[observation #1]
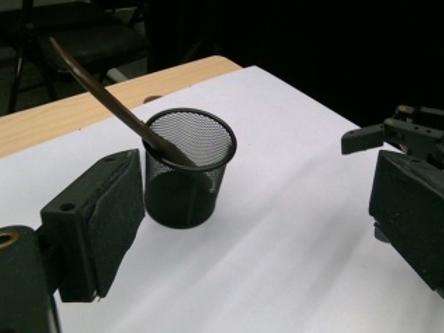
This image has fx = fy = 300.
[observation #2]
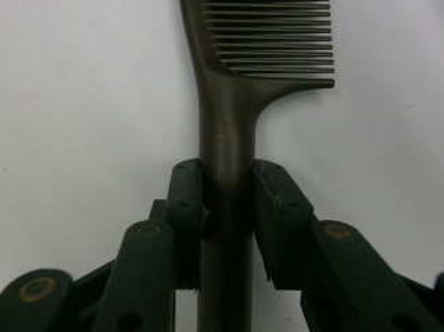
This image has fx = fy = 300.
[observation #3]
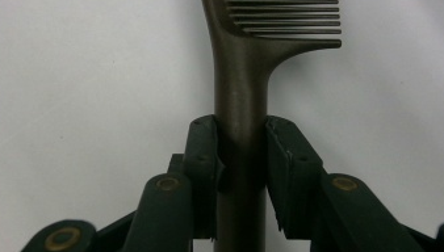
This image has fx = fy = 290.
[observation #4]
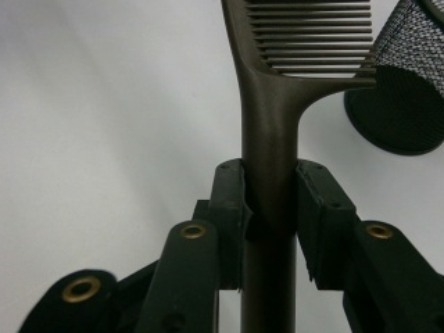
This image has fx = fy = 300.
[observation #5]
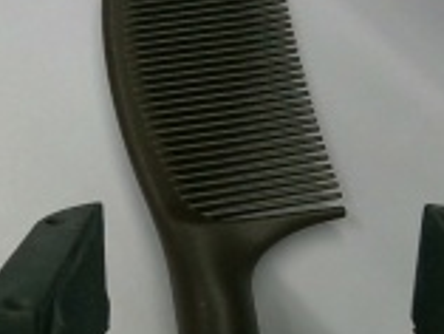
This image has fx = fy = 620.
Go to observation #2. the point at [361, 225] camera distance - 0.11 metres
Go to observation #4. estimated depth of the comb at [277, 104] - 0.08 metres
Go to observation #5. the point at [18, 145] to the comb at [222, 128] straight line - 0.06 metres
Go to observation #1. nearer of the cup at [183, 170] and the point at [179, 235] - The cup at [183, 170]
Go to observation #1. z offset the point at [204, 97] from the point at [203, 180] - 0.24 metres
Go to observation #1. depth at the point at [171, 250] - 0.31 metres
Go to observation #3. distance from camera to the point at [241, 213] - 0.09 metres
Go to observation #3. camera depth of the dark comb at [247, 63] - 0.08 metres
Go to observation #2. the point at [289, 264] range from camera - 0.07 metres
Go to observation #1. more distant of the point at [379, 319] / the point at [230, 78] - The point at [230, 78]
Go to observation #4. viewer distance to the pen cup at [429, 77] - 0.15 metres
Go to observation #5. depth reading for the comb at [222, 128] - 0.16 metres
